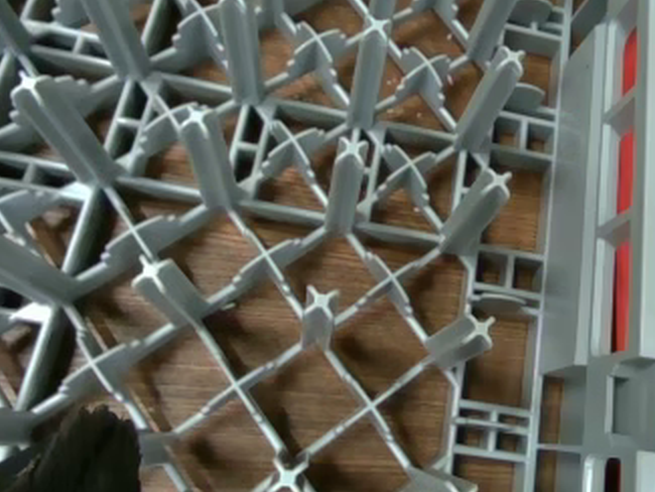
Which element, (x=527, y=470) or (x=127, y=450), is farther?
(x=527, y=470)

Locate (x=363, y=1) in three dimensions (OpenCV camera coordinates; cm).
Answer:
(1.9, -12.8, 33.8)

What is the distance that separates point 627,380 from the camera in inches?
8.50

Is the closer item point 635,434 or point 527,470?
point 635,434

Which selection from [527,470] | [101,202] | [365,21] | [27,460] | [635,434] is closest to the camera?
[27,460]

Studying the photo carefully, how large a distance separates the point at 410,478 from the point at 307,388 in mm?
58

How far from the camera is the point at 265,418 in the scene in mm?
286

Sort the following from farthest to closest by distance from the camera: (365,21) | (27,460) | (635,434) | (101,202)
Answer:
1. (365,21)
2. (101,202)
3. (635,434)
4. (27,460)

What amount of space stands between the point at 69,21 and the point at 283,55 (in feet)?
0.317

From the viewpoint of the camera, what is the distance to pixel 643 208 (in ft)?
0.700

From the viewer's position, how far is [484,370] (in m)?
0.291

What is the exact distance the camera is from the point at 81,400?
281mm

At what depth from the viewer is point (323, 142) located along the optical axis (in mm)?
308

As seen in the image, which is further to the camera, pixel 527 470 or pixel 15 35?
pixel 15 35

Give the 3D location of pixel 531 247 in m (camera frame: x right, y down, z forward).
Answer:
(0.099, 0.001, 0.308)

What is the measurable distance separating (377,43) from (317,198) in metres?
0.082

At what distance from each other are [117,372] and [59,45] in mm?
155

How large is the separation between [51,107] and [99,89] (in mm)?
79

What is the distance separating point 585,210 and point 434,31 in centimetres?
13.4

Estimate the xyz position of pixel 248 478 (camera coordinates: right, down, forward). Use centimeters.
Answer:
(-3.0, 9.4, 28.0)

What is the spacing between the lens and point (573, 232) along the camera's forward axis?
0.269 meters

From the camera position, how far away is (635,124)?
0.229 m

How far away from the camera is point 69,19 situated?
32.3 centimetres
